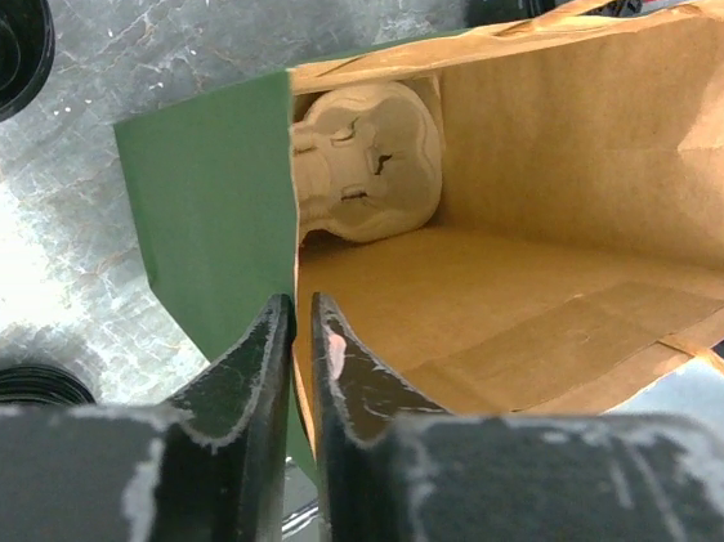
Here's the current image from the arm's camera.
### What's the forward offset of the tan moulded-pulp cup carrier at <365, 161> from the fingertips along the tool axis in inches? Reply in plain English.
Roughly 7.6 inches ahead of the tips.

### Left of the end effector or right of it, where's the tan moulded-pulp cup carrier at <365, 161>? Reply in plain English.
Going by the photo, right.

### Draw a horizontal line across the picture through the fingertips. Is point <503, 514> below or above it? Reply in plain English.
Point <503, 514> appears below the fingertips in the picture.

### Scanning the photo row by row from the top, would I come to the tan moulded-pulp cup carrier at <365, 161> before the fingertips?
Yes.

